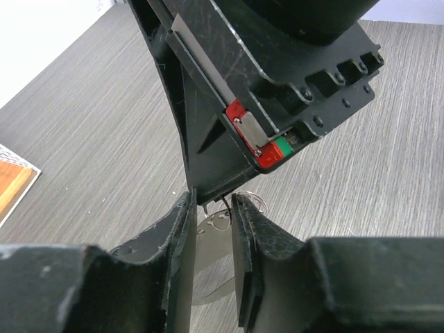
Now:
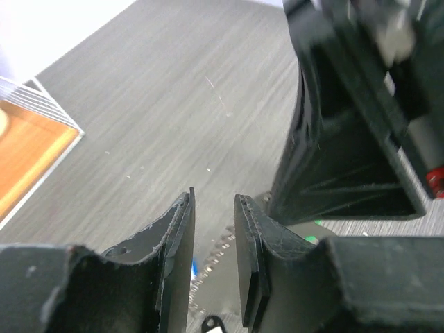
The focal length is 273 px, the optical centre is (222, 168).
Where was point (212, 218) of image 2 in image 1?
hidden
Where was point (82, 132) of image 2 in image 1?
[39, 171]
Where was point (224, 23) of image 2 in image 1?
hidden
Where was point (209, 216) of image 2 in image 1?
hidden
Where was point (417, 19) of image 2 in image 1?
moved
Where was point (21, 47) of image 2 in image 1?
out of view
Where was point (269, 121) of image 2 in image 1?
hidden
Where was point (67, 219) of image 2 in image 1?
hidden
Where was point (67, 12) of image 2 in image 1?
[18, 48]
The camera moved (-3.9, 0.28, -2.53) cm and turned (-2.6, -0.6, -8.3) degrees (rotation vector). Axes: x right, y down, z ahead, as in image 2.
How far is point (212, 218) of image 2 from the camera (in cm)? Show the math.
In image 1: hidden, so can't triangulate
Depth: about 31.2 cm
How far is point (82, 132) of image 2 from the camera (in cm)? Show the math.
In image 1: (39, 171)
Lens distortion: small
Without the rotation = (39, 171) rotated by (2.6, 0.6, 8.3) degrees = (45, 133)
Parallax in x = 45 - 82 = -37 px
Pixels from centre = 45 - 222 = -177 px
Depth = (focal length * move right - pixels from centre * move ahead) / parallax = (273 * (-3.9) - (-177) * (-2.53)) / (-37) = (-1064.7 - 447.81) / (-37) = -1512.51 / (-37) = 40.9 cm
